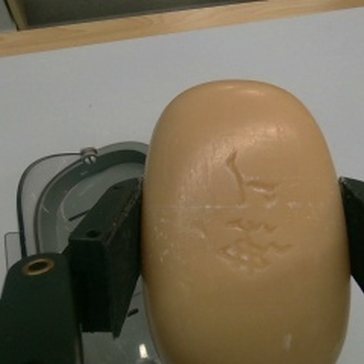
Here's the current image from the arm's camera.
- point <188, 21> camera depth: 38.7 cm
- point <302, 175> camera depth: 8.4 cm
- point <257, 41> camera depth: 35.6 cm
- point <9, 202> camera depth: 23.5 cm
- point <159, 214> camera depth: 8.5 cm
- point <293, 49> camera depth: 35.1 cm
